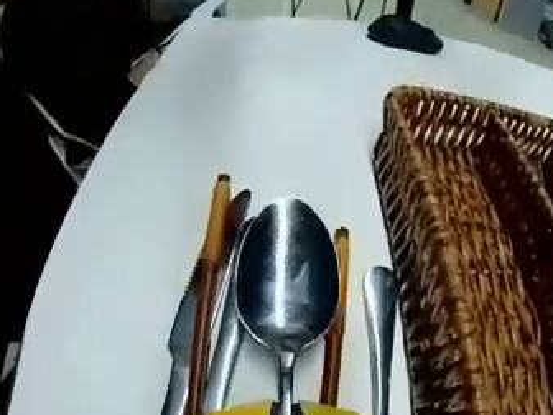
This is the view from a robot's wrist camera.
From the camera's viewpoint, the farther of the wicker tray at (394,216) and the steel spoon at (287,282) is the wicker tray.
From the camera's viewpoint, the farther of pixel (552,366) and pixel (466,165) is pixel (466,165).
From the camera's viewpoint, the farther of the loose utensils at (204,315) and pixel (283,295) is the loose utensils at (204,315).
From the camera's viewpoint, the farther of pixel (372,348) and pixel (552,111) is pixel (552,111).
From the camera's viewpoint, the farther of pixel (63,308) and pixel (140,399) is pixel (63,308).
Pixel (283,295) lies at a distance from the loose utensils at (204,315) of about 4.6 cm.
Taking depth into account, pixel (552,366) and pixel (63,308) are 26.7 cm apart.
